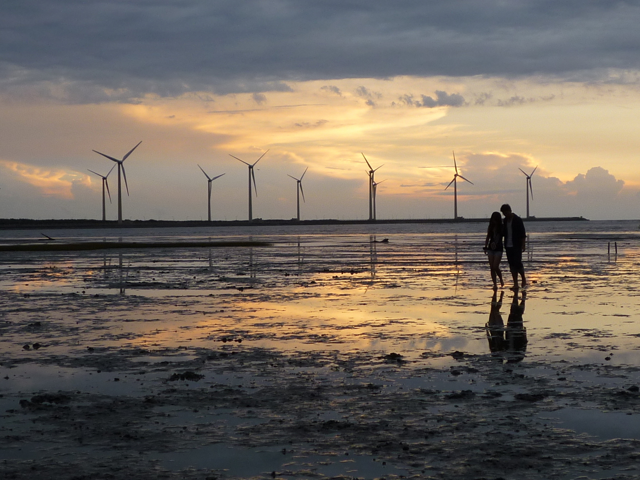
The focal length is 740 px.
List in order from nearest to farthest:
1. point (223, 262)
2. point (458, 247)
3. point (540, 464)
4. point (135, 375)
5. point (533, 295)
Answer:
point (540, 464) < point (135, 375) < point (533, 295) < point (223, 262) < point (458, 247)

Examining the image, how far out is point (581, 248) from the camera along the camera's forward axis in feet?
189

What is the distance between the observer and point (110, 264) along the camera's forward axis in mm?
40875

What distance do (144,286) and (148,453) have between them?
1890 centimetres

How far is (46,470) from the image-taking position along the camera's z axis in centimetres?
648

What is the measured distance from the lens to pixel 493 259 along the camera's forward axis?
2303 centimetres

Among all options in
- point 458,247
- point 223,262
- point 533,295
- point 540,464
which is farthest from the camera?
point 458,247

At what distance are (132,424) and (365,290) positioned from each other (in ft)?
51.2

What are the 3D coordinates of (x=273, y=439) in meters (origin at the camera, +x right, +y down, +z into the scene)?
(-0.47, 1.99, 7.37)

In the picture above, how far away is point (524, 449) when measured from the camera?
6.89 m

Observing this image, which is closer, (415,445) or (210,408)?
(415,445)

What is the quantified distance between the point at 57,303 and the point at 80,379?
10.9 m

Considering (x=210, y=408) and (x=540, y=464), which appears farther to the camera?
(x=210, y=408)

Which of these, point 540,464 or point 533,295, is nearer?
point 540,464

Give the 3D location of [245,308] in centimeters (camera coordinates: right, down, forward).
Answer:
(-189, 174, 1888)

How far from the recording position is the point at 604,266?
111 feet

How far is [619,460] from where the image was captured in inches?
258

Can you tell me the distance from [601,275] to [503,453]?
913 inches

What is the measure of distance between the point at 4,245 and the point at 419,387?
2895 inches

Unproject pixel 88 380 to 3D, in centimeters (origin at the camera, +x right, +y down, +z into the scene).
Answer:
(-321, 195, 1024)

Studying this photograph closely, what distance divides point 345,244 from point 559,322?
5744cm

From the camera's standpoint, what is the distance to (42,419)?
323 inches

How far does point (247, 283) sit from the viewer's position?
2695 cm
